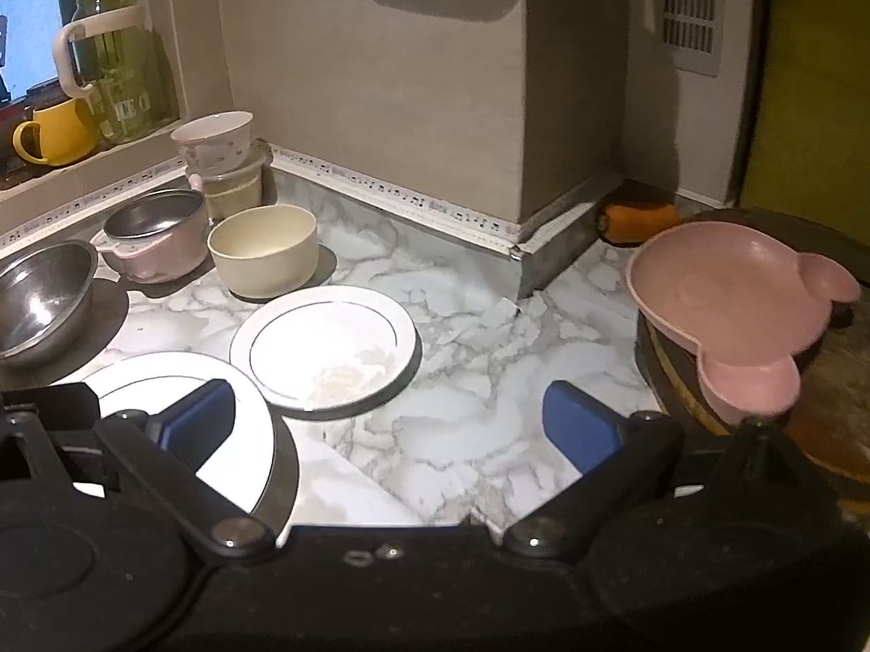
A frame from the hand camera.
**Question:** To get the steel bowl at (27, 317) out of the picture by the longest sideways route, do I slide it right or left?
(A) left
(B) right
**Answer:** (B)

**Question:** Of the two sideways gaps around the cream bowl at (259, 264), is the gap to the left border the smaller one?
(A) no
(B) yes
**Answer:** (B)

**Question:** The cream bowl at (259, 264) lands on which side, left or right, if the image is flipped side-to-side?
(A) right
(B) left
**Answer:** (A)

